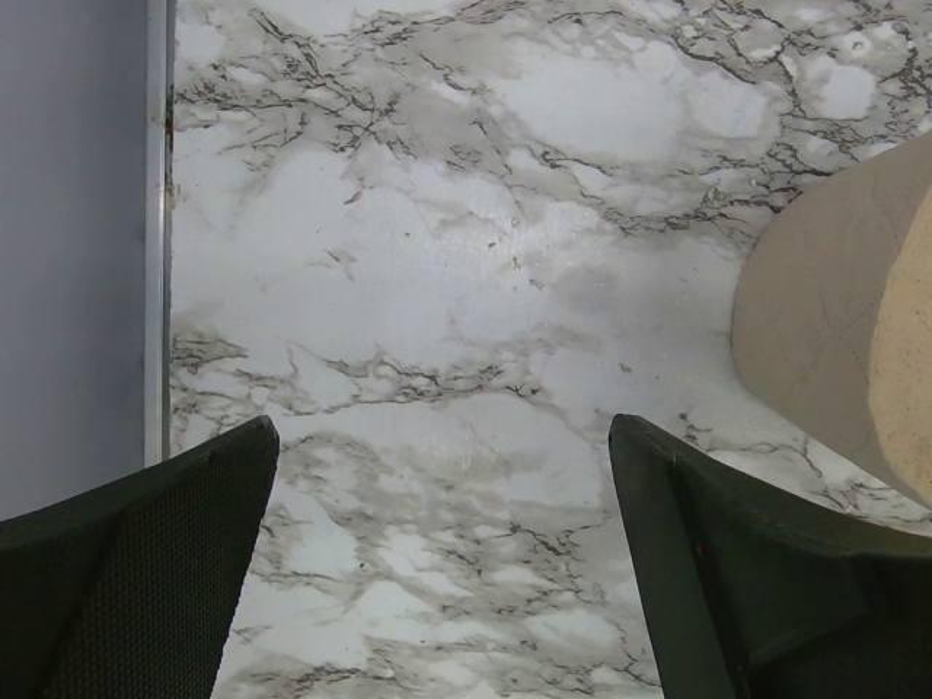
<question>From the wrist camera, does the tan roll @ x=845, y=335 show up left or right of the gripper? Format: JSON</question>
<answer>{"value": "right"}</answer>
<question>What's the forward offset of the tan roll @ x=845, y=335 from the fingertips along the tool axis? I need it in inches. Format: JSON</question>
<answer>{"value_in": 0.6}</answer>
